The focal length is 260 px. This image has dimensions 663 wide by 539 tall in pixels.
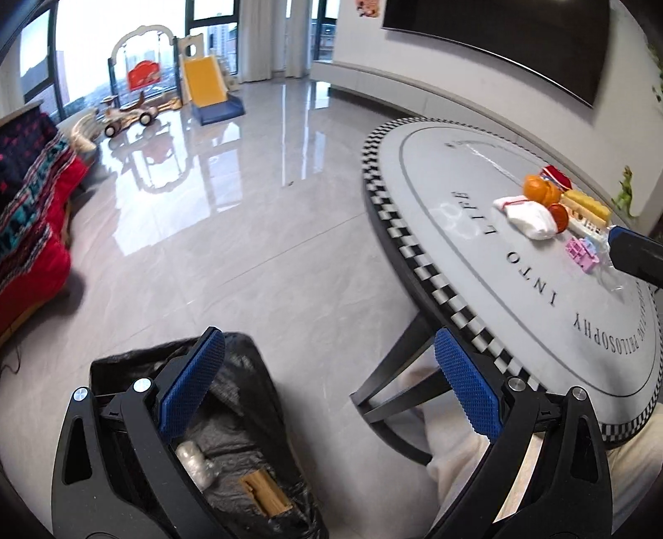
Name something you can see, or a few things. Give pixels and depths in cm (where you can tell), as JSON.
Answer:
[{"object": "round grey table", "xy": [519, 290], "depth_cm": 19.7}, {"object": "white wad", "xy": [193, 459]}, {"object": "black bag", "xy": [247, 440], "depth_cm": 25.1}]

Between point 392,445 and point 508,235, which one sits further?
point 392,445

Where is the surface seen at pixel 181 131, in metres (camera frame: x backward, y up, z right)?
(-1.405, 0.958, -1.057)

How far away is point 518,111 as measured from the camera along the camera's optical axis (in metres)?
1.079

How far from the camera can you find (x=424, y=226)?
0.238m

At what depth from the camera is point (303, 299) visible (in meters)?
0.666

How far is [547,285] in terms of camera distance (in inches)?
8.08

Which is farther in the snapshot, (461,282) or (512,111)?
(512,111)

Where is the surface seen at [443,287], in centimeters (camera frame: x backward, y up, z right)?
(-19.1, -1.5, 8.8)

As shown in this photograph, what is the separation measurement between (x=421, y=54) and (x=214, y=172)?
5.519 feet

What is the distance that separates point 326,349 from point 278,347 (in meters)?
0.110

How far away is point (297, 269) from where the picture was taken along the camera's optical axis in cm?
72.5

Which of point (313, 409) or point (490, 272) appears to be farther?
point (313, 409)

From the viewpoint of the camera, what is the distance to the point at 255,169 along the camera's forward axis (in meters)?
1.064

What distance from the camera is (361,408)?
49.3 centimetres

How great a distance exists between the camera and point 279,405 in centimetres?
34.6

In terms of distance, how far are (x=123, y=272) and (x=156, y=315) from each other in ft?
0.799

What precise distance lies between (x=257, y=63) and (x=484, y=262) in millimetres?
3530
